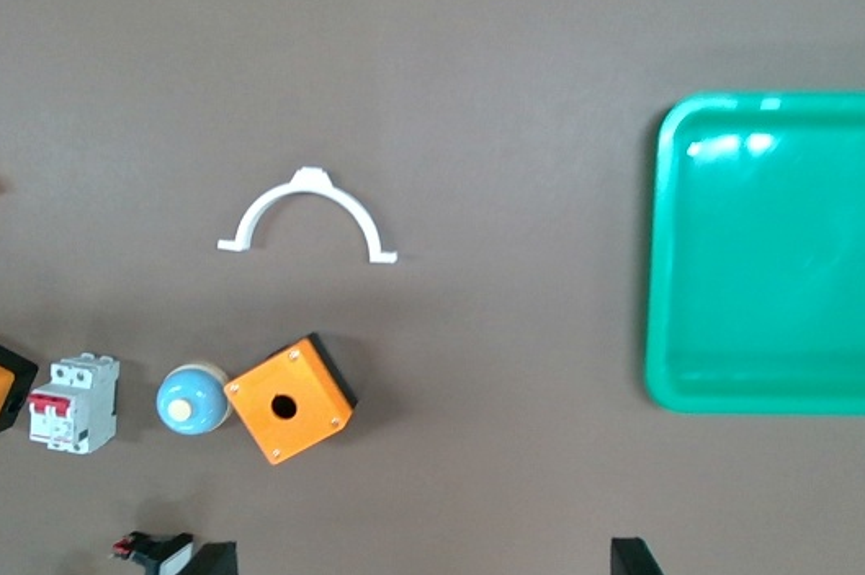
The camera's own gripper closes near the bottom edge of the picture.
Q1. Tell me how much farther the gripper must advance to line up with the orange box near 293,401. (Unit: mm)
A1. 358 millimetres.

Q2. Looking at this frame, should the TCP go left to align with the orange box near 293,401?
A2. Yep.

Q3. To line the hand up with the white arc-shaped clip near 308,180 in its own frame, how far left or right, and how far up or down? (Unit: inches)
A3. Left: 4.6 inches, then up: 5.3 inches.

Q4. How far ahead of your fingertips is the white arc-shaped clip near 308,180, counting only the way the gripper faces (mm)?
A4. 383 millimetres.

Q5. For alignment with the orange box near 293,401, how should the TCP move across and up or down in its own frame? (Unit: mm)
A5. Left: 129 millimetres, then down: 48 millimetres.

